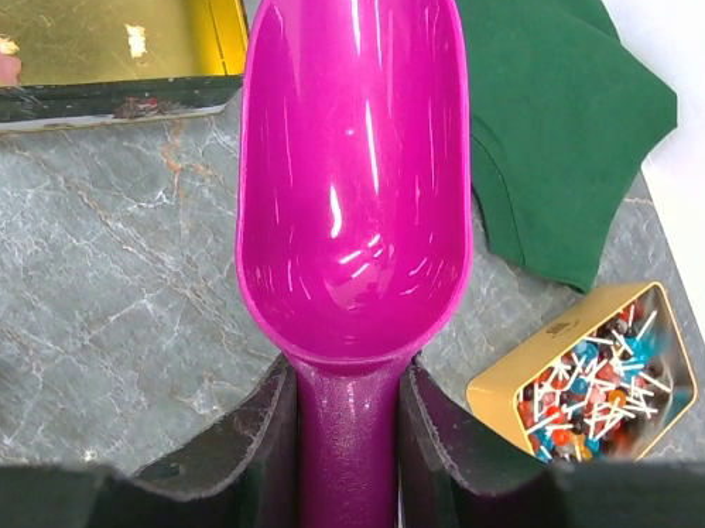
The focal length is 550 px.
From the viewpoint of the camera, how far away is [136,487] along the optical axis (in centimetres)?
4.0

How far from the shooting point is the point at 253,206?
0.144 meters

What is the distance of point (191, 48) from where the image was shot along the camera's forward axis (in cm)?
33.3

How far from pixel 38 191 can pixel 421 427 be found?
275 mm

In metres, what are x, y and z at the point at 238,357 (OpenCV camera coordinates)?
(-0.069, 0.057, 0.333)

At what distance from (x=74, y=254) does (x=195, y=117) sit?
106 mm

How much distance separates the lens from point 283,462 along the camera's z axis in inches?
3.63

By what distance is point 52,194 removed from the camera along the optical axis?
0.295 meters

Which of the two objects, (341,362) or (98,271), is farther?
(98,271)

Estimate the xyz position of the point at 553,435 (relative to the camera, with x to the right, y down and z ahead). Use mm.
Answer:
(157, 135, 424)

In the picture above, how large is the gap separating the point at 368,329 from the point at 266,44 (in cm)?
8.3

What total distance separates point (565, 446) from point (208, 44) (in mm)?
389

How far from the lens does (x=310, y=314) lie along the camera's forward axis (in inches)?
5.40

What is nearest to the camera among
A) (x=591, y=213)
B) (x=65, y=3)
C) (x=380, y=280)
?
(x=380, y=280)

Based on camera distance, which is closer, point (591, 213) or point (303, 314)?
point (303, 314)

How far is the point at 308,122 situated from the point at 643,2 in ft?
1.502

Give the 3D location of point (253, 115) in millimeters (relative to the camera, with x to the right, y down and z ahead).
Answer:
(-26, -39, 148)

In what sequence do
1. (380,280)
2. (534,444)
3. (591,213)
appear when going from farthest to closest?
(591,213), (534,444), (380,280)

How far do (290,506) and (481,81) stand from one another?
38.0 cm

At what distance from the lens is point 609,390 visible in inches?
17.93

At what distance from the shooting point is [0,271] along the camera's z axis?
0.280 m

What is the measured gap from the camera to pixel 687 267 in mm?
551

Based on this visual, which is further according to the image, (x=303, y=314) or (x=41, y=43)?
(x=41, y=43)
